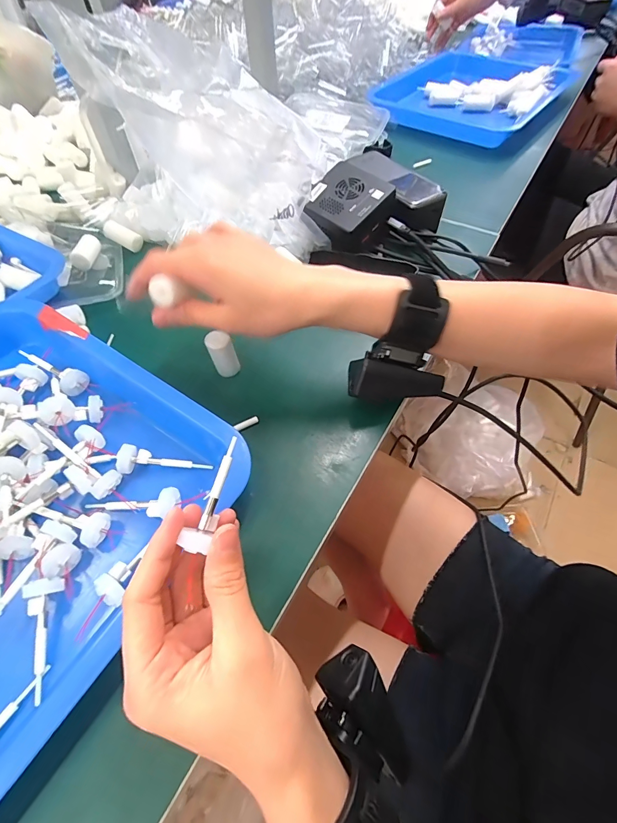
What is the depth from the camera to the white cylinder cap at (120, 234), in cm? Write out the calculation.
Edge pixels: (102, 224), (142, 246)
Physical span parallel to the image plane ≈ 5.3 cm
Span in pixels = √((142 − 102)² + (246 − 224)²) = 46 px
Focal length ≈ 370 px
Depth = focal length × physical span ÷ span in pixels = 370 × 5.3 ÷ 46 = 42.6 cm
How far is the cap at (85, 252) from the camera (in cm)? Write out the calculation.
Edge pixels: (94, 236), (76, 268)
Physical span parallel to the image plane ≈ 4.0 cm
Span in pixels = √((94 − 76)² + (268 − 236)²) = 37 px
Depth = focal length × physical span ÷ span in pixels = 370 × 4.0 ÷ 37 = 40.0 cm
